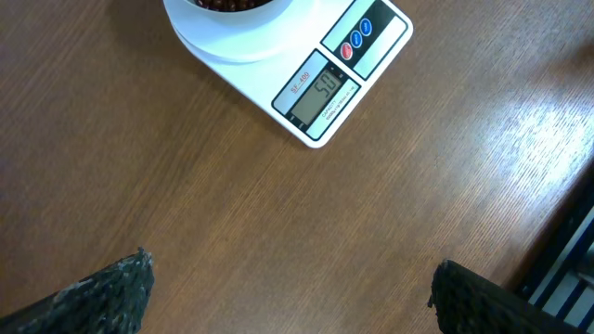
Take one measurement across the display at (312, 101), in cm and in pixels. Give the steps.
Physical span: about 5.2 cm
Edge pixels: (299, 119), (334, 75)
Span in the image = sqrt((334 - 299)^2 + (119 - 75)^2) = 56 px
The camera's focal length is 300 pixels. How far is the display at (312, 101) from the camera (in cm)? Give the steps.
Depth = focal length * physical span / span in the image = 300 * 5.2 / 56 = 27.9 cm
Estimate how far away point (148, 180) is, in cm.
30.0
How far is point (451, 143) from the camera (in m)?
0.291
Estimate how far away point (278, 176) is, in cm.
29.6
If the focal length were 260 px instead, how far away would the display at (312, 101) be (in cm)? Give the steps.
Depth = focal length * physical span / span in the image = 260 * 5.2 / 56 = 24.1 cm
